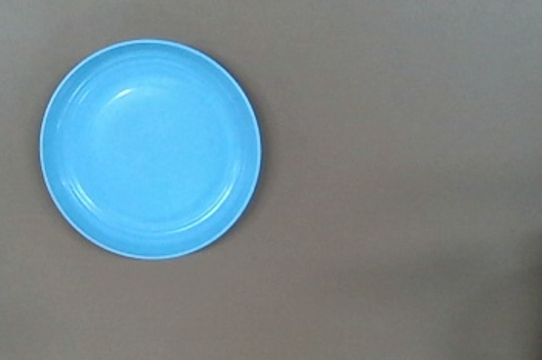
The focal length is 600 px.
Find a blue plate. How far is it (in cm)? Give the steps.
Position in the image: (148, 128)
Edge pixels: (71, 71), (228, 227)
Size in pixels = √((228 - 71)² + (227 - 71)²) = 221 px
True size ≈ 20.1 cm
Distance = focal length × true size / size in pixels = 600 × 20.1 / 221 = 54.6 cm
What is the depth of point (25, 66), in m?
0.542
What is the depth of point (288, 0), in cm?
52.3
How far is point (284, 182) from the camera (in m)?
0.562
